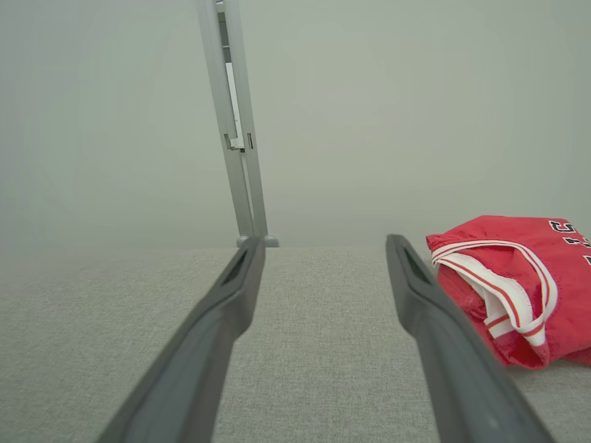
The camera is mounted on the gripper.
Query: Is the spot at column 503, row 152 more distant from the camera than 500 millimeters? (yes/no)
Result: yes
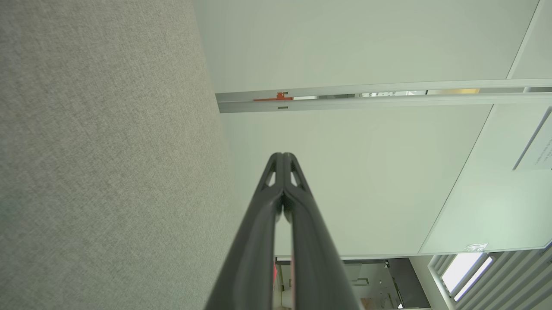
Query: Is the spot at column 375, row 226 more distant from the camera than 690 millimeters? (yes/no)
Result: yes
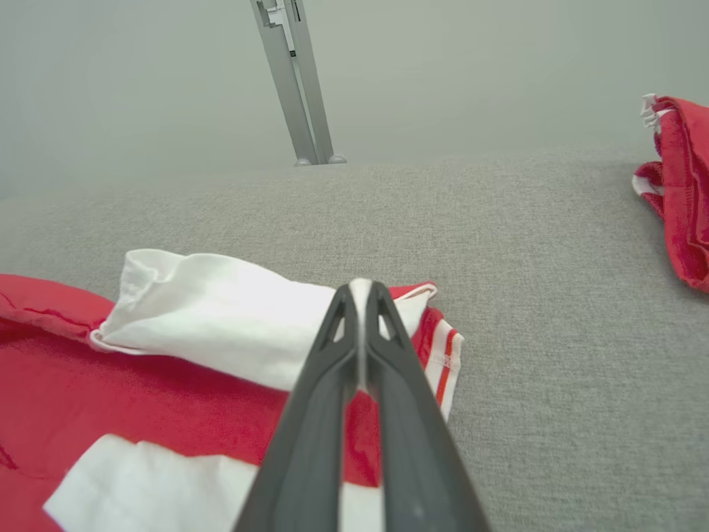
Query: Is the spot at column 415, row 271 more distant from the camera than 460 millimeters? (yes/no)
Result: no
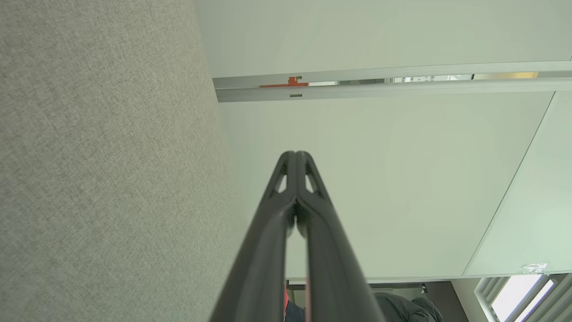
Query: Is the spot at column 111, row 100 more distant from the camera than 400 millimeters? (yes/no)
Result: no
